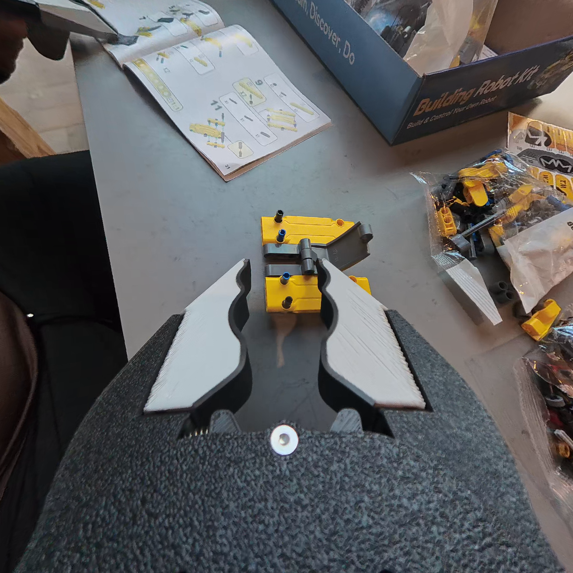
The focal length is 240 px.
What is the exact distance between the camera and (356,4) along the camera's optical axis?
0.811 ft

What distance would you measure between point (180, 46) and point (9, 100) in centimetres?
169.4

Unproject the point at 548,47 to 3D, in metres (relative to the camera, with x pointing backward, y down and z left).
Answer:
(-0.205, -0.204, -0.223)

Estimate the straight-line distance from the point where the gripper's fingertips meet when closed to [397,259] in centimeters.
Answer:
9.3

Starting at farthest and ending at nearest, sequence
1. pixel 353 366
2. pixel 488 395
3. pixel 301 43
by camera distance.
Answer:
pixel 301 43 → pixel 488 395 → pixel 353 366

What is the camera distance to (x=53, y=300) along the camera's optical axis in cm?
26.6

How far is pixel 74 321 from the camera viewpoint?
0.868ft

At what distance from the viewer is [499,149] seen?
21.7 centimetres

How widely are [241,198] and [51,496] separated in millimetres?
189

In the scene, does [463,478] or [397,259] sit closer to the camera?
[463,478]

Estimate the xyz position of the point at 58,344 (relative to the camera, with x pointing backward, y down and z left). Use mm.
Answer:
(-242, 59, 229)

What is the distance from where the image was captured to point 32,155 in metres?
0.723

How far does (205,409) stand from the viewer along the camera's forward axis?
63 millimetres

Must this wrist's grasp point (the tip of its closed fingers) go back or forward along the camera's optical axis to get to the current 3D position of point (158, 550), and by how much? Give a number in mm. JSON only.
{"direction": "back", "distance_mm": 115}

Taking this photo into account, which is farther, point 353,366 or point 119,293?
point 119,293

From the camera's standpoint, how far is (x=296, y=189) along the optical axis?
0.205 metres

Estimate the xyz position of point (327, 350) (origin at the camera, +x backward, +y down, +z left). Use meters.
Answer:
(-0.078, 0.021, -0.013)

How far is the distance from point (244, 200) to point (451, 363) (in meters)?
0.192

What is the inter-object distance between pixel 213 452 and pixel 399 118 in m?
0.266

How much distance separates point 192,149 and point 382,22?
0.242m

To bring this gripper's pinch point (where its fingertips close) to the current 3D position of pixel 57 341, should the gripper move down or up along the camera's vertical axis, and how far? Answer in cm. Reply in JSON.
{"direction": "down", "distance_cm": 7.0}

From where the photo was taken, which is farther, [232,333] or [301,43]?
[301,43]

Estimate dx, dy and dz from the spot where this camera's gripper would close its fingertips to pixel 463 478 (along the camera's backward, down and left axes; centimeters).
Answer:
(10.3, 5.4, -3.7)

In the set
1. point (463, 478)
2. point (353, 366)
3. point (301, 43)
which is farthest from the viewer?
point (301, 43)

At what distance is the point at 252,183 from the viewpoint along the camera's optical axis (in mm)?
204

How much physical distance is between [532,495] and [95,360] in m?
0.352

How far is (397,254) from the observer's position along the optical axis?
0.188m
